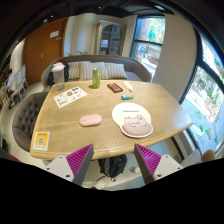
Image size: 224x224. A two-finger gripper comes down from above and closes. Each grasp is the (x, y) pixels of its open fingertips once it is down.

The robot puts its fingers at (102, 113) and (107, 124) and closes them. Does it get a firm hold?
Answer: No

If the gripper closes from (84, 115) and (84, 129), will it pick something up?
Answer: Yes

